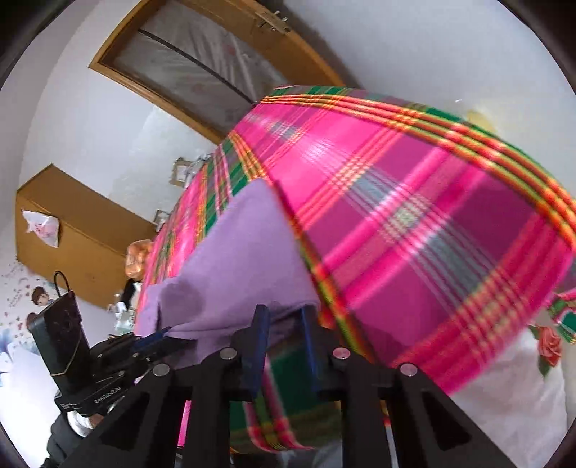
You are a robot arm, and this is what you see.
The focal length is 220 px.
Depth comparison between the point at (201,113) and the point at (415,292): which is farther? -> point at (201,113)
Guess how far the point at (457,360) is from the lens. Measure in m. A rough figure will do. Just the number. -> 0.07
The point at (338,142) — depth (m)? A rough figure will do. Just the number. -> 0.21
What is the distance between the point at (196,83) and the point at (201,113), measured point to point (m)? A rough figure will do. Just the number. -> 0.30
